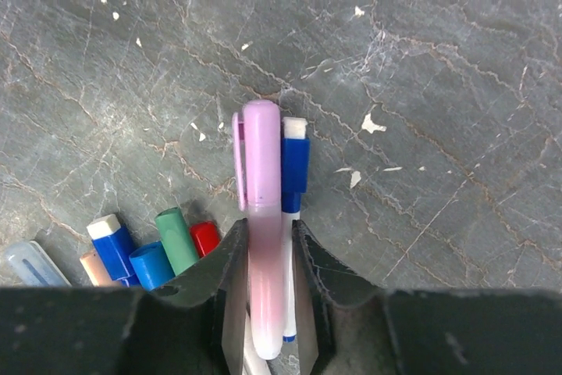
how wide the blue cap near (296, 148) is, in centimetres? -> It's about 1.1 cm across.
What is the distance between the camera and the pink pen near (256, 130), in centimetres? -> It's about 13.0 cm away.
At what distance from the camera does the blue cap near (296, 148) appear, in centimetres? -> That's 13.8 cm.
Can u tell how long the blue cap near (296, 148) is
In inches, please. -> 1.2 in or so.
